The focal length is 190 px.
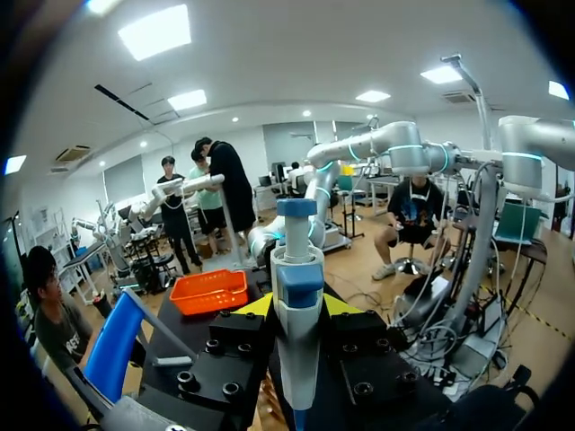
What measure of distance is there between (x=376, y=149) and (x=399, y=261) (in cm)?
187.3

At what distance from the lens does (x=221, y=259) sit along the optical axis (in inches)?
98.57

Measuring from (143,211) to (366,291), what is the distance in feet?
7.45

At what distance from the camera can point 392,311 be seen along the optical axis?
1.34 metres

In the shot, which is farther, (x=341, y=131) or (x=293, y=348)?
(x=341, y=131)

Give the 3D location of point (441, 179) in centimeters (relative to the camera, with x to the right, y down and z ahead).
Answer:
(341.9, -107.8, 345.5)

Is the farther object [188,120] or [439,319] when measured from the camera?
[188,120]

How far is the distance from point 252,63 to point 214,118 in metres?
2.07

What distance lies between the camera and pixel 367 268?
204.1 centimetres

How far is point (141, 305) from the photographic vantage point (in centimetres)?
28.9

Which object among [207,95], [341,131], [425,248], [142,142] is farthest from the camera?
[341,131]

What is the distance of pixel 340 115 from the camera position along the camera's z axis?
4.78m

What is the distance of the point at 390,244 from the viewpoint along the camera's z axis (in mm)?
1712

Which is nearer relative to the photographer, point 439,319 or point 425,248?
point 439,319

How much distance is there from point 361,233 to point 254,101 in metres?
3.24

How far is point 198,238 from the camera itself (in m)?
3.27

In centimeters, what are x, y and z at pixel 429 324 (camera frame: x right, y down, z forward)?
(81.3, 61.4, 84.3)

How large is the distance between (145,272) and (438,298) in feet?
10.62

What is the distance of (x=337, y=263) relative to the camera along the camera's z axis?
7.354ft

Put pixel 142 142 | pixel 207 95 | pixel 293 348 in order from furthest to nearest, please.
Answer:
pixel 142 142 > pixel 207 95 > pixel 293 348

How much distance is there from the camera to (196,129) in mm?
3741

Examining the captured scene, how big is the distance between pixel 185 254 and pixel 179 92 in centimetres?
272.2

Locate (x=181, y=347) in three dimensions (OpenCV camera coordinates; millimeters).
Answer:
(-292, 314, 345)
